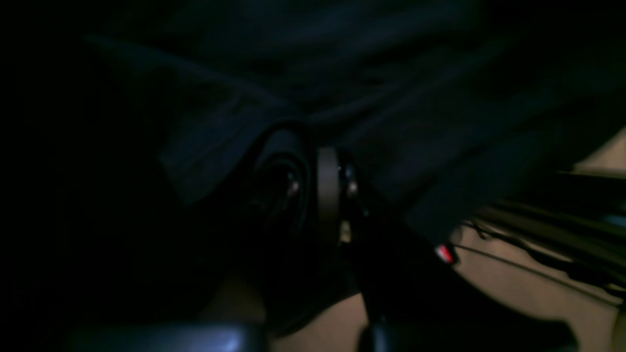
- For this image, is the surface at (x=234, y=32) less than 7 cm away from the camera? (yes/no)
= no
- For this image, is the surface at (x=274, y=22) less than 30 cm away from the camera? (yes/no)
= yes
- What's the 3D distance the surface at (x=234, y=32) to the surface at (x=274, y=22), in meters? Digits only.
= 0.023
